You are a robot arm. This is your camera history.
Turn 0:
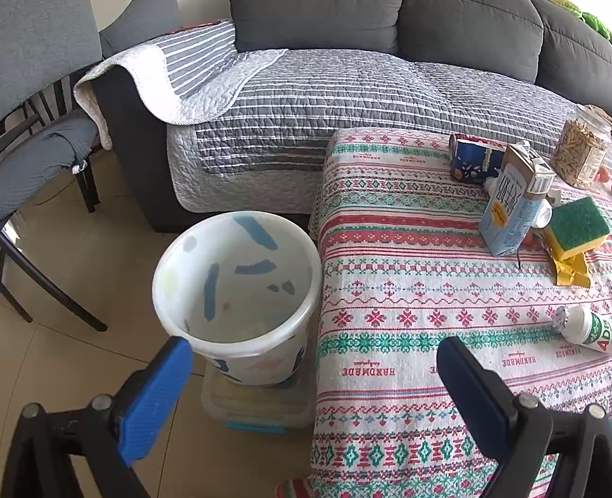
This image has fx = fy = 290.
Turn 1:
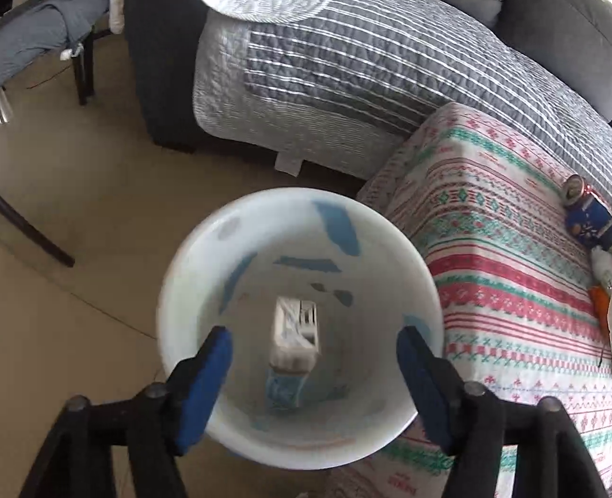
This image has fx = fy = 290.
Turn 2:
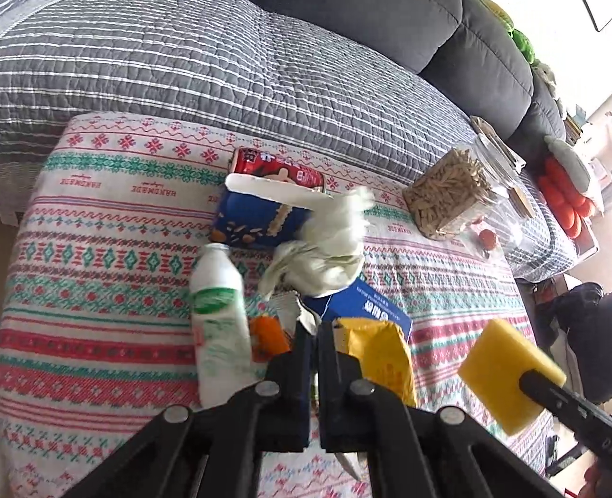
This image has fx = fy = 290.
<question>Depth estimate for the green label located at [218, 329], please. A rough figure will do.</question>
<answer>6 in</answer>
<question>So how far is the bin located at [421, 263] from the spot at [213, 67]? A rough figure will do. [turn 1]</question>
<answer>15 in</answer>
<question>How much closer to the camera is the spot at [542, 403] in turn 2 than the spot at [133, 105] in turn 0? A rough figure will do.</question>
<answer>14 in</answer>
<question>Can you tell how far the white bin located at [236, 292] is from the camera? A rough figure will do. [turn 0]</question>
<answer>18 in</answer>
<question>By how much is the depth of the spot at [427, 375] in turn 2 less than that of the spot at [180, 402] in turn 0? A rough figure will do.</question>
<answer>8 in</answer>
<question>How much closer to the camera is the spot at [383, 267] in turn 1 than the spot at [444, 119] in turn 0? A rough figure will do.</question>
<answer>9 in</answer>
